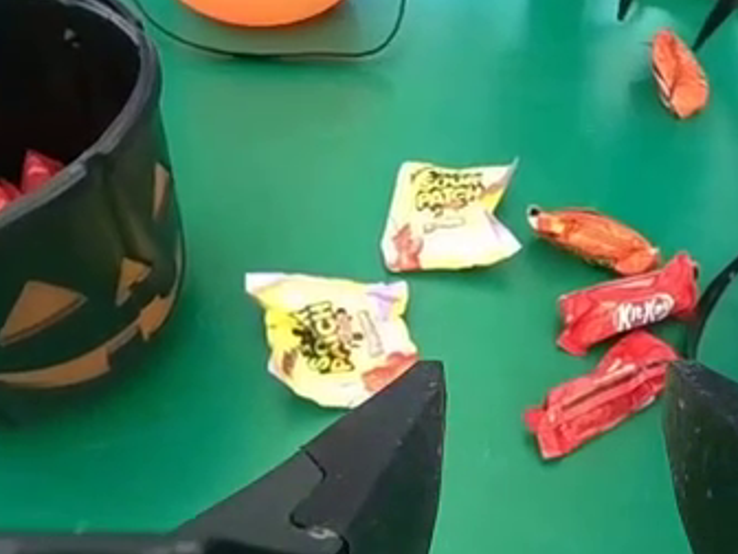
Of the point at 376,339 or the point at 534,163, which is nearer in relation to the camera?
the point at 376,339

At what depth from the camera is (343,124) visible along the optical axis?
460 mm

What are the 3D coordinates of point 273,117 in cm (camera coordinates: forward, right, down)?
(46.5, -5.9, -10.2)

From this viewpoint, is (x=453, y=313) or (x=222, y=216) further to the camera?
(x=222, y=216)

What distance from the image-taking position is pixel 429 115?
46.5 centimetres

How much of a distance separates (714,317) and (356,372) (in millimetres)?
192

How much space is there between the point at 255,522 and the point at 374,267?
32.4 cm

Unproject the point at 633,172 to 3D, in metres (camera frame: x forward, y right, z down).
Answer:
(0.430, 0.167, -0.066)

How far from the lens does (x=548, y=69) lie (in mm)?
499

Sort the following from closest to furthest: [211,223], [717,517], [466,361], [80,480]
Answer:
[717,517] < [80,480] < [466,361] < [211,223]

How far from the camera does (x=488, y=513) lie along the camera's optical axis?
300mm

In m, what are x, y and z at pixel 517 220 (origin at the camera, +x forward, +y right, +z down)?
(0.405, 0.086, -0.032)

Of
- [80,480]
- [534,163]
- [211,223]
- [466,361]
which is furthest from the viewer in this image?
[534,163]

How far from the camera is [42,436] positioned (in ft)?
1.08

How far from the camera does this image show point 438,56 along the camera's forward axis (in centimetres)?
50.8

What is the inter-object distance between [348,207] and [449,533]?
0.635ft

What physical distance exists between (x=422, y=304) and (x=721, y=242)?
182 mm

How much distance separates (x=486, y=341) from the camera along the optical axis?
1.162 feet

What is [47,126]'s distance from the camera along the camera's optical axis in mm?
370

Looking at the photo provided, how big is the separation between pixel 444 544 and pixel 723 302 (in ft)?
0.66

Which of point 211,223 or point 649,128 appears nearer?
point 211,223

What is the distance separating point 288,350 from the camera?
339 millimetres

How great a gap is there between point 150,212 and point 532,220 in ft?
0.63
